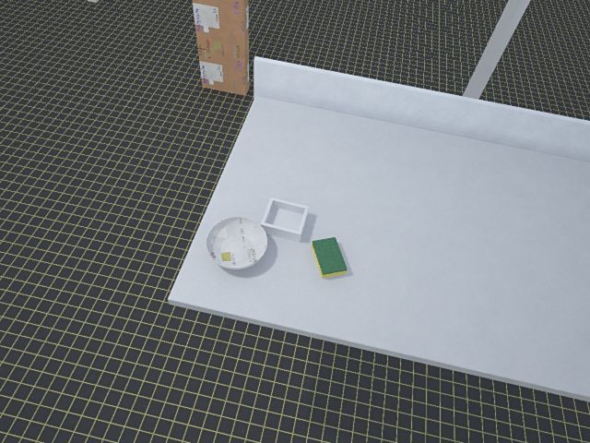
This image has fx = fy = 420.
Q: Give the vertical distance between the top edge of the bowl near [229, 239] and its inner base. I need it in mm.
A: 34
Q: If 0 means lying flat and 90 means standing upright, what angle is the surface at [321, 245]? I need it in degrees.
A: 0
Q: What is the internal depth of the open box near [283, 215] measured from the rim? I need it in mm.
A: 28
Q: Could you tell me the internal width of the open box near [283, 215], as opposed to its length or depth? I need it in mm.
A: 77
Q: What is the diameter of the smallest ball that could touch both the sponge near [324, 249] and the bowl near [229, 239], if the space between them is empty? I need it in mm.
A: 113
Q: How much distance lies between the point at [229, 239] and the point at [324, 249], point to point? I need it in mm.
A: 242
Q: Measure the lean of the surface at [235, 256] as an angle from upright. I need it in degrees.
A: 90
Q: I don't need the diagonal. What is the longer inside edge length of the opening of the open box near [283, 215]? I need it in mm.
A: 88
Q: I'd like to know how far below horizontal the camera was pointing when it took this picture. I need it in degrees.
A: 53
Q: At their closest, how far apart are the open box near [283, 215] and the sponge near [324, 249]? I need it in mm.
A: 32
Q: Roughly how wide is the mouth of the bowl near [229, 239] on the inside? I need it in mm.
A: 146
